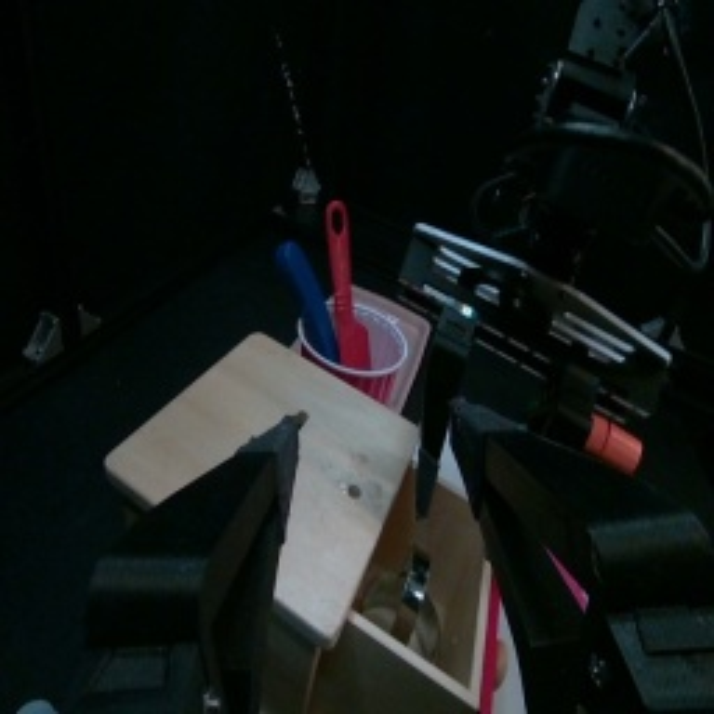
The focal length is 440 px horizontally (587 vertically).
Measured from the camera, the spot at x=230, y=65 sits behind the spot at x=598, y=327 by 40 centimetres.
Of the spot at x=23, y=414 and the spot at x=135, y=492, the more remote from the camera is the spot at x=23, y=414.
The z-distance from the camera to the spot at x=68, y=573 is 34 centimetres.
